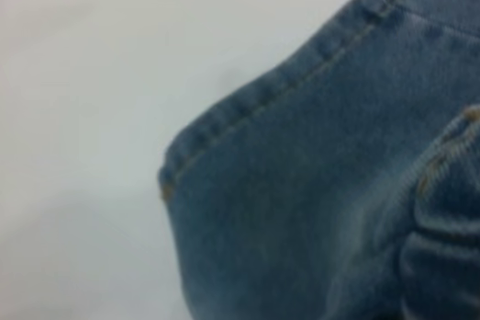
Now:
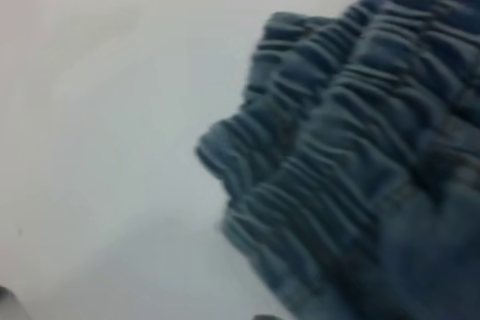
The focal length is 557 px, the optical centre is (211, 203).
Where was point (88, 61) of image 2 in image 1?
[27, 52]
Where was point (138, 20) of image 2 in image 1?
[77, 22]
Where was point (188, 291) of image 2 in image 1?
[83, 253]
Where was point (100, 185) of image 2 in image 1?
[18, 159]
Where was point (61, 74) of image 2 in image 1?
out of view
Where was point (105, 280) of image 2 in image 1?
[7, 243]
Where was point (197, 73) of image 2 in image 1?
[122, 68]
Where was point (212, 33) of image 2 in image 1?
[139, 37]
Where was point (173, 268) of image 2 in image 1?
[72, 232]
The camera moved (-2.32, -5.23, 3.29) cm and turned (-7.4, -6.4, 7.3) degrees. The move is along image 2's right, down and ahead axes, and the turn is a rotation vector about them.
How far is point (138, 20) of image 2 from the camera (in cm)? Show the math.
Match in image 1: (77, 22)
Lens distortion: small
Corrected for the turn = (77, 22) rotated by (7.4, 6.4, -7.3) degrees = (109, -41)
Disparity in y = -41 - 20 = -61 px
Pixels from centre = -41 - 203 = -244 px
Depth = (focal length · move down - pixels from centre · move ahead) / disparity = (557 · (-5.23) - (-244) · 3.29) / (-61) = (-2913.11 - (-802.76)) / (-61) = -2110.35 / (-61) = 34.6 cm
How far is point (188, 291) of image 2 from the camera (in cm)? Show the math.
Match in image 1: (83, 253)
Lens distortion: small
Corrected for the turn = (83, 253) rotated by (7.4, 6.4, -7.3) degrees = (150, 192)
Disparity in y = 192 - 291 = -99 px
Pixels from centre = 192 - 203 = -11 px
Depth = (focal length · move down - pixels from centre · move ahead) / disparity = (557 · (-5.23) - (-11) · 3.29) / (-99) = (-2913.11 - (-36.19)) / (-99) = -2876.92 / (-99) = 29.1 cm
